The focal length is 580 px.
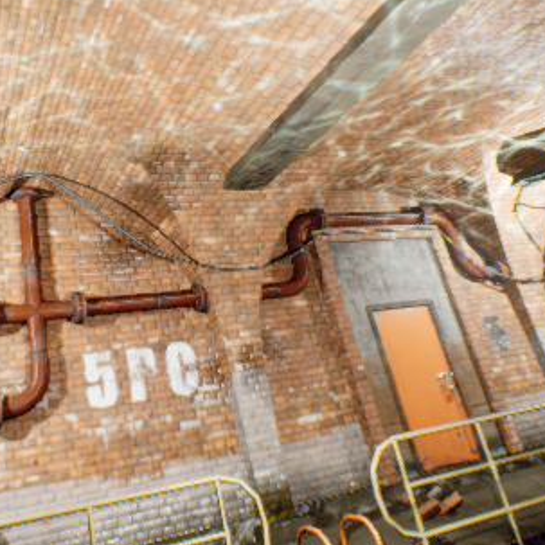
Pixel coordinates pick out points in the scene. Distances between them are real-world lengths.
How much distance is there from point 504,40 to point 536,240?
5037 millimetres

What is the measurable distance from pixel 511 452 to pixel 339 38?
262 inches

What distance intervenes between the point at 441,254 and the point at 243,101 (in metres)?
5.28

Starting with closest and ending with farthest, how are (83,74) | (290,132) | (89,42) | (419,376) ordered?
(89,42) < (83,74) < (290,132) < (419,376)

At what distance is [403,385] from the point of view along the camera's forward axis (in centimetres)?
873

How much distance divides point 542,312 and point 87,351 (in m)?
7.35

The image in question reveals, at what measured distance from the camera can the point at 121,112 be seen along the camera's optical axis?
555 cm

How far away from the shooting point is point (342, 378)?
8341 millimetres

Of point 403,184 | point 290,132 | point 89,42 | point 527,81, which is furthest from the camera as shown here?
point 403,184

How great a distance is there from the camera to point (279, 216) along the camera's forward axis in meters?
7.69

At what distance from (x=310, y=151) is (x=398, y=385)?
11.6ft

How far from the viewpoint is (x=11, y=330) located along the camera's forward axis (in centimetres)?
631

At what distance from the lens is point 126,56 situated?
15.5 feet

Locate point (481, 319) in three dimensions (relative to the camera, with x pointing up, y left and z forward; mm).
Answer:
(-612, -3130, 9979)

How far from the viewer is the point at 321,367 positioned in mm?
8227

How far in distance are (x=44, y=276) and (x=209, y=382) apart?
241cm

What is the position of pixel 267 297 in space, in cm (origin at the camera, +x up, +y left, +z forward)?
(-28, 13, 802)

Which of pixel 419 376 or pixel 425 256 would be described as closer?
pixel 419 376

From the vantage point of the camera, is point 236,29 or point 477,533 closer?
point 236,29

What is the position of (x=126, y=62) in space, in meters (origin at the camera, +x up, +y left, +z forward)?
(1.89, 1.30, 4.81)

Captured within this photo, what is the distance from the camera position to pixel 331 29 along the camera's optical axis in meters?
4.74

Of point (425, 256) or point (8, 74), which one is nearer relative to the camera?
point (8, 74)

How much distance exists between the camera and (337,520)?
7.44 metres
